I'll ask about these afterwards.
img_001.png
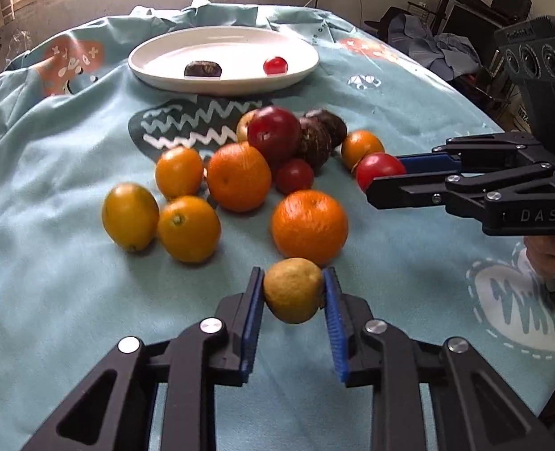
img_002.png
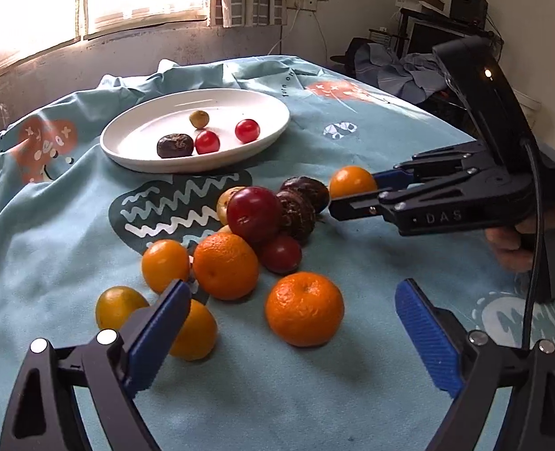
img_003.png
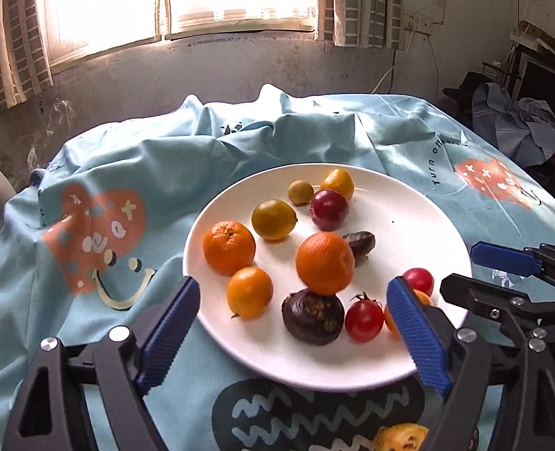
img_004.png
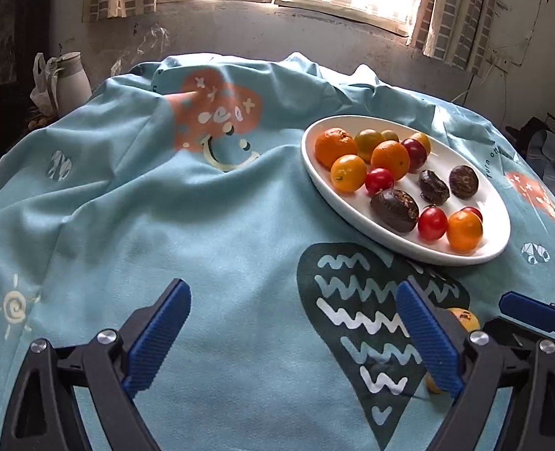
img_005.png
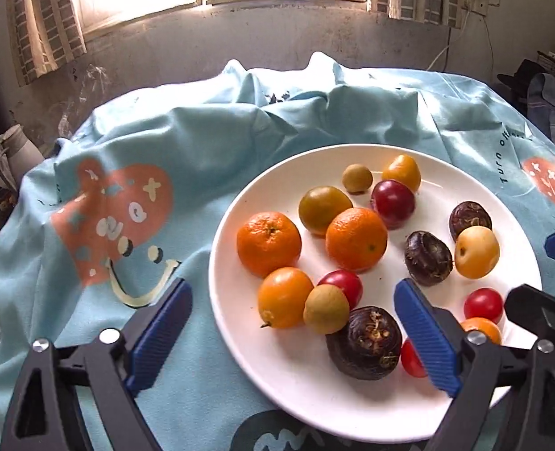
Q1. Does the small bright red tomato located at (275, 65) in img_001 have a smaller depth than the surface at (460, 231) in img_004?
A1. no

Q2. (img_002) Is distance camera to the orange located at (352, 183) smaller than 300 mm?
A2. yes

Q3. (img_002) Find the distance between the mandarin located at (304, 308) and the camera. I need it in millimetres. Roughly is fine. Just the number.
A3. 140

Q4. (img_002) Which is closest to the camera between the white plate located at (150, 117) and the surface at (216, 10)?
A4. white plate located at (150, 117)

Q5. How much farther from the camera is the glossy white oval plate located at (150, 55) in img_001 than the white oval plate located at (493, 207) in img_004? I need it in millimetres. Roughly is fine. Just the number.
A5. 46

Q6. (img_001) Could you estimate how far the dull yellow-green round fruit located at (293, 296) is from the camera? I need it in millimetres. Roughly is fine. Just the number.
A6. 105

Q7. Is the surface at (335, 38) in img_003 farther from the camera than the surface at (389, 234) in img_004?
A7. yes

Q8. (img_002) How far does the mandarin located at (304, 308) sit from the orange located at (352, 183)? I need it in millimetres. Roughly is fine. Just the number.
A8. 108

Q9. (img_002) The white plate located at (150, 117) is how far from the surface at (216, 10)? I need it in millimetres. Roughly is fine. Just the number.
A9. 783

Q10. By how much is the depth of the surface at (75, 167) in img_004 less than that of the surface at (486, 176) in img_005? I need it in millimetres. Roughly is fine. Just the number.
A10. 44

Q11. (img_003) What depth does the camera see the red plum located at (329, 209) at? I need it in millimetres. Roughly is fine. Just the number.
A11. 260

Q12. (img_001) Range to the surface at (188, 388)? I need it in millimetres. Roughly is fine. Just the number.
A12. 54

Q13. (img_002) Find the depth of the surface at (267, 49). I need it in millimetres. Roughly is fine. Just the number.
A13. 1118

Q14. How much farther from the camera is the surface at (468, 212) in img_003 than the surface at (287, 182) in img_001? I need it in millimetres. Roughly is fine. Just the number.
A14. 78

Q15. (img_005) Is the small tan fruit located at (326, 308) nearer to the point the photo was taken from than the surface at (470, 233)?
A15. yes

